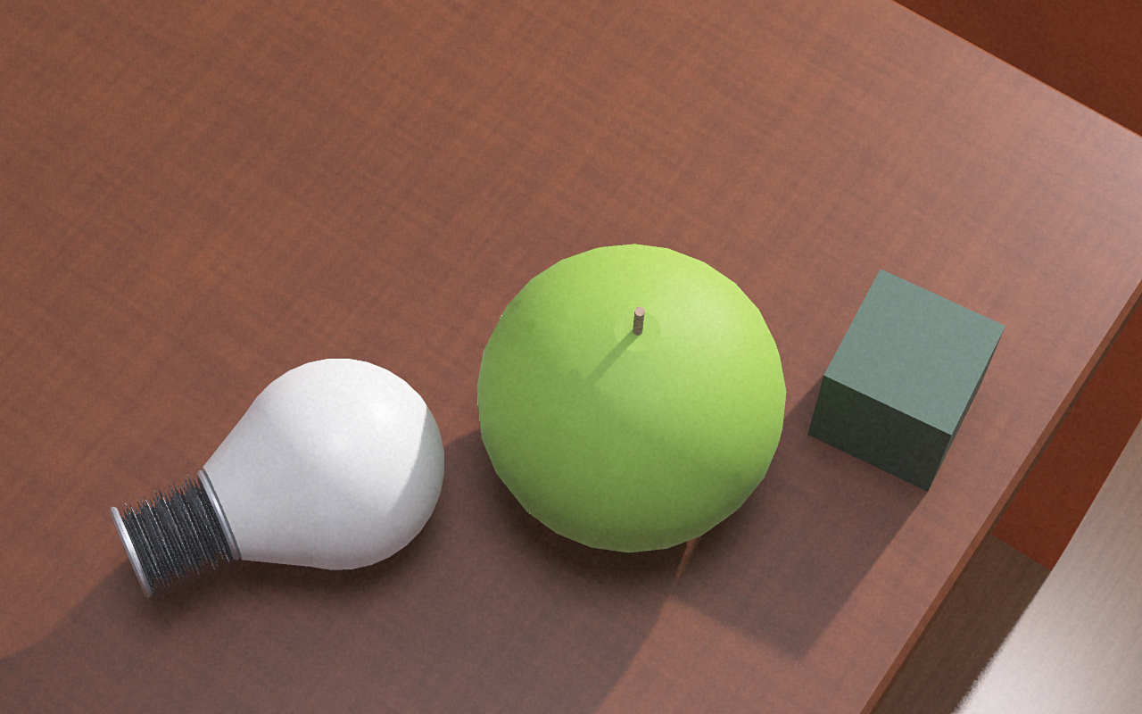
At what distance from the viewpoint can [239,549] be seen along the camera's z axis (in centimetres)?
55.1

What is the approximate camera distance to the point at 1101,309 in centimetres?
62.3

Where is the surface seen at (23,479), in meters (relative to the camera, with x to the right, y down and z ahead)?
(-0.149, 0.033, 0.592)

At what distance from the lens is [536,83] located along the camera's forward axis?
2.147 feet

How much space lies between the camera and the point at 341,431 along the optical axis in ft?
1.77

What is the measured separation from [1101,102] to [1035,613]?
0.49m

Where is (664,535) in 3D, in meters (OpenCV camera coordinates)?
(0.023, 0.045, 0.547)

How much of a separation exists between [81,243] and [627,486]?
192 mm

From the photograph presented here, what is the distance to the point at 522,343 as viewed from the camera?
0.54m

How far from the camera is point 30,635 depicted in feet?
1.87

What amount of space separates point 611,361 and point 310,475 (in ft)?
0.26

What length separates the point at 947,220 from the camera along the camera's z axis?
63.5cm

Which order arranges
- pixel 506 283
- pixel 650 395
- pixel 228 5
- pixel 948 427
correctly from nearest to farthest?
pixel 650 395, pixel 948 427, pixel 506 283, pixel 228 5

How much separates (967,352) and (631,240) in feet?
0.36

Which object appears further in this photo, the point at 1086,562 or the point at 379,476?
the point at 1086,562

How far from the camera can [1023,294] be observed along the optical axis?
62.4 cm

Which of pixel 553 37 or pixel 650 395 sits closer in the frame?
pixel 650 395
